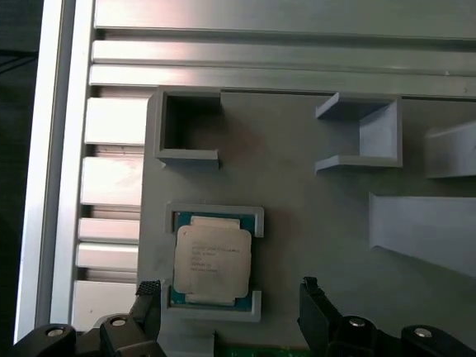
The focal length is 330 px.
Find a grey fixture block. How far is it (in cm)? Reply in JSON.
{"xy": [449, 146], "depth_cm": 18.5}
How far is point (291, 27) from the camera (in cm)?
21.9
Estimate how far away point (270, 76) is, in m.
0.217
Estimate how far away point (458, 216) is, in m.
0.127
